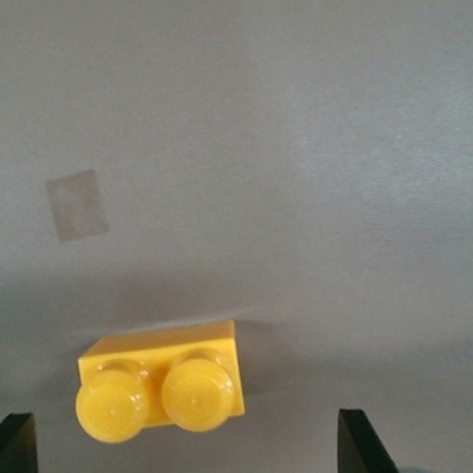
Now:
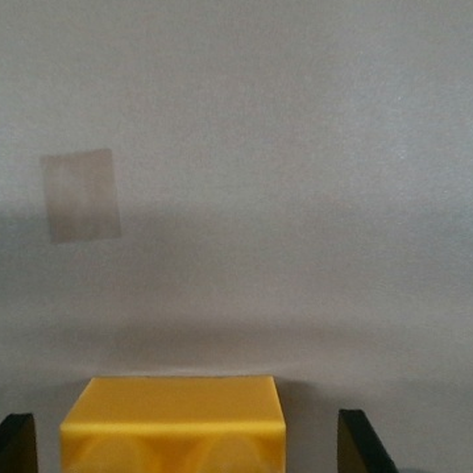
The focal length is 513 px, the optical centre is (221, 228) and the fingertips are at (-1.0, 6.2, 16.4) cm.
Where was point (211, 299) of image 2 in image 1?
[180, 269]
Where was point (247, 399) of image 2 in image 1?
[210, 331]
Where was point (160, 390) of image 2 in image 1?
[149, 336]
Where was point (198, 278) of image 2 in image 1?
[169, 254]
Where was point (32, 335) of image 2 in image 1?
[54, 311]
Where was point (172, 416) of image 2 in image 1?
[156, 346]
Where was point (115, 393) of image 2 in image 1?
[117, 341]
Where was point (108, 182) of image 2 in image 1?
[95, 193]
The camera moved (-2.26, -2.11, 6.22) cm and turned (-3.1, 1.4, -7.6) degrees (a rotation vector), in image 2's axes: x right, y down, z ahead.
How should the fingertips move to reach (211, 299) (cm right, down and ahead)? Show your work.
Same point in image 1: (180, 269)
Lens distortion: small
Corrected for the turn = (180, 269) rotated by (3.1, -1.4, 7.6) degrees = (164, 235)
Parallax in y = 235 − 299 = -64 px
Pixels from centre = 235 − 228 = 7 px
Depth = (focal length × move down − pixels from centre × move ahead) ÷ parallax = (513 × (-2.11) − 7 × 6.22) ÷ (-64) = (-1082.43 − 43.54) ÷ (-64) = -1125.97 ÷ (-64) = 17.6 cm
Right of the camera = (x − centre x) × depth ÷ focal length = (211 − 221) × 17.6 ÷ 513 = -0.3 cm
Down from the camera = (y − centre y) × depth ÷ focal length = (299 − 228) × 17.6 ÷ 513 = 2.4 cm
From the fingertips = (right, down, depth) − fingertips = (-0.3, 2.4, 17.6) − (-1.0, 6.2, 16.4) = (0.7, -3.8, 1.2) cm
Would closing now pinch that exact spot? no
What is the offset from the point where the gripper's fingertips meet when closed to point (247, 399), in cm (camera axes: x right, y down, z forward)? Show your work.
Same point in image 1: (210, 331)
Lens distortion: small
Corrected for the turn = (210, 331) rotated by (3.1, -1.4, 7.6) degrees = (186, 299)
Parallax in y = 299 − 399 = -100 px
Pixels from centre = 299 − 228 = 71 px
Depth = (focal length × move down − pixels from centre × move ahead) ÷ parallax = (513 × (-2.11) − 71 × 6.22) ÷ (-100) = (-1082.43 − 441.62) ÷ (-100) = -1524.05 ÷ (-100) = 15.2 cm
Right of the camera = (x − centre x) × depth ÷ focal length = (247 − 221) × 15.2 ÷ 513 = 0.8 cm
Down from the camera = (y − centre y) × depth ÷ focal length = (399 − 228) × 15.2 ÷ 513 = 5.1 cm
From the fingertips = (right, down, depth) − fingertips = (0.8, 5.1, 15.2) − (-1.0, 6.2, 16.4) = (1.8, -1.1, -1.2) cm
Would closing now pinch that exact spot? maybe
